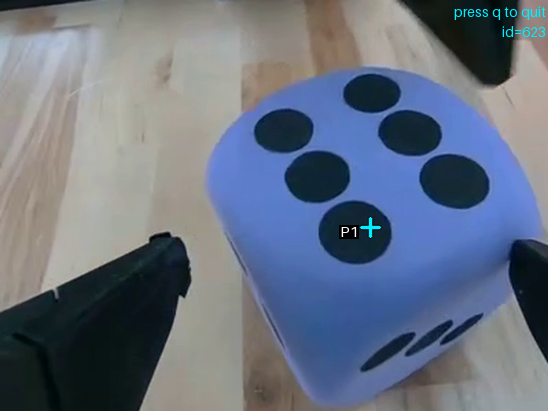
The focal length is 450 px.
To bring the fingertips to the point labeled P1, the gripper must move 4 millimeters to the right, 8 millimeters up and 2 millimeters back.
